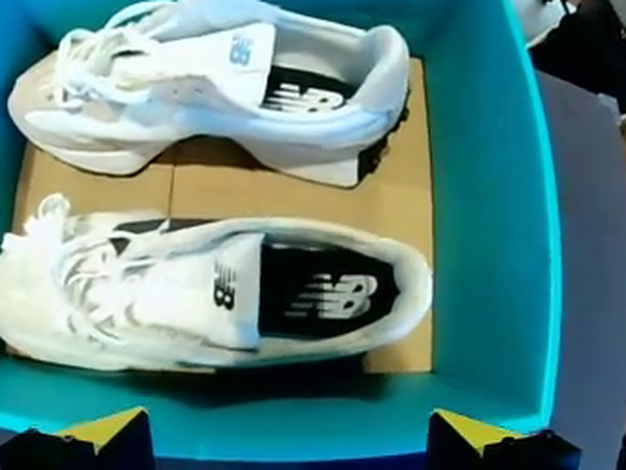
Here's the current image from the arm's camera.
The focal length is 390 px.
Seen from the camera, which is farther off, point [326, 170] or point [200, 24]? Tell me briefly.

Between point [326, 170] and point [200, 24], the object deeper in the scene is point [326, 170].

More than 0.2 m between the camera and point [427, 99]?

yes

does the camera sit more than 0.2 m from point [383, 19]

yes

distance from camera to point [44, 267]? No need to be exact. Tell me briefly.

Relative to the camera, point [44, 267] sits at a depth of 0.18 m.

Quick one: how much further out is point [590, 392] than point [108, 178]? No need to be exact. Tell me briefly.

Measured from the camera, point [590, 392] sits behind point [108, 178] by 0.05 m.

